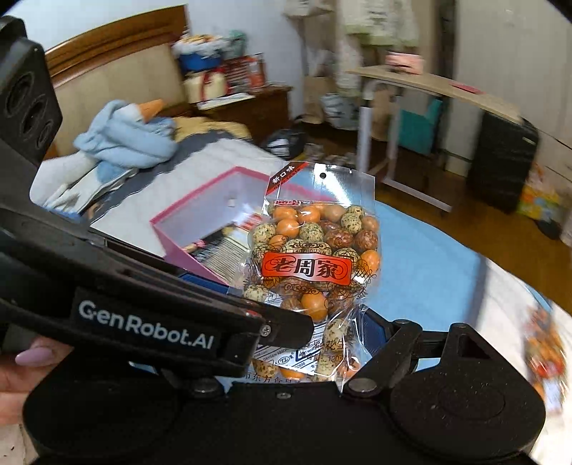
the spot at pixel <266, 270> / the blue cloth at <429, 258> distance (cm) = 38
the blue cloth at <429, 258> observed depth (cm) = 43
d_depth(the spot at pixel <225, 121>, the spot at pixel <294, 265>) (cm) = 86
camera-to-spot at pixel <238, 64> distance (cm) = 113
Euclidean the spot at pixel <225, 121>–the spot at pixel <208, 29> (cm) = 61
